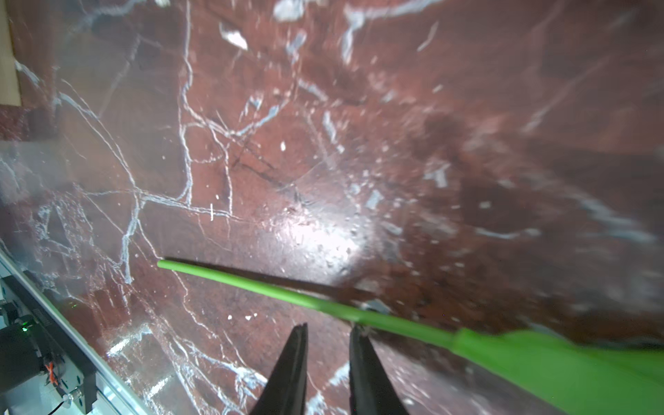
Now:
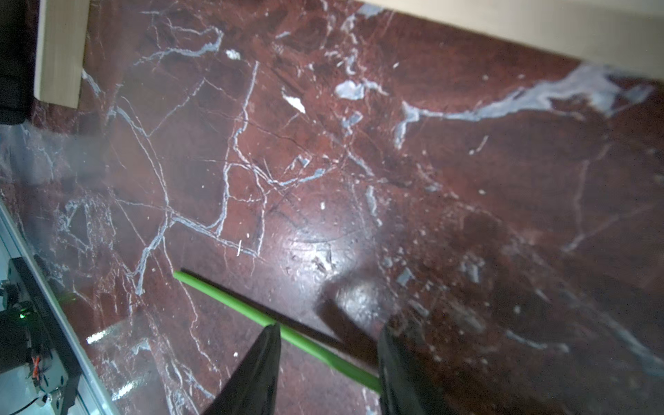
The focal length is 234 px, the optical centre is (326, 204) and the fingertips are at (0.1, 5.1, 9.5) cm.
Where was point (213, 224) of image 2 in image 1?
[182, 194]
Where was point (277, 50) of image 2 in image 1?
out of view
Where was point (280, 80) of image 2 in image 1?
[216, 17]
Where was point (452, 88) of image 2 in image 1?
out of view
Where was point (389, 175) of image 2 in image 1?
[342, 95]
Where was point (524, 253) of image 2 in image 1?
[486, 144]
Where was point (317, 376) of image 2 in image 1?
[307, 318]
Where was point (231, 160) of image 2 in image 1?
[185, 121]
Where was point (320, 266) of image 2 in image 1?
[291, 209]
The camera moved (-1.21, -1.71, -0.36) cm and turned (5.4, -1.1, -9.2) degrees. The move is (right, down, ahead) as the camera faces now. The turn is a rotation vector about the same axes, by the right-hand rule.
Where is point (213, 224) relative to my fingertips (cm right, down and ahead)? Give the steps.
Match in image 1: (182, 194)
Lens distortion: small
Without the rotation = (182, 194) rotated by (-5.4, 1.1, 9.2) degrees = (190, 194)
Disparity in y = 194 - 224 = -30 px
Pixels from centre = 194 - 204 = -10 px
Depth = (focal length * move down - pixels from centre * move ahead) / disparity = (234 * (-1.71) - (-10) * (-0.36)) / (-30) = (-400.14 - 3.6) / (-30) = -403.74 / (-30) = 13.5 cm
Right of the camera = (x - centre x) * depth / focal length = (213 - 326) * 13.5 / 234 = -6.5 cm
Down from the camera = (y - centre y) * depth / focal length = (224 - 204) * 13.5 / 234 = 1.2 cm
Offset = (right, down, depth) - fingertips = (-6.5, 1.2, 13.5) - (0.1, 5.1, 9.5) = (-6.6, -3.9, 4.0) cm
If I closed now, would that point be between the fingertips? no
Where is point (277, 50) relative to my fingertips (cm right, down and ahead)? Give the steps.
Match in image 1: out of view, so can't triangulate
Depth: about 11.4 cm
Right of the camera: about -2.4 cm
Down from the camera: about -7.0 cm
Offset = (right, down, depth) - fingertips = (-2.4, -7.0, 11.4) - (0.1, 5.1, 9.5) = (-2.5, -12.1, 1.9) cm
If I closed now, would that point be between the fingertips? no
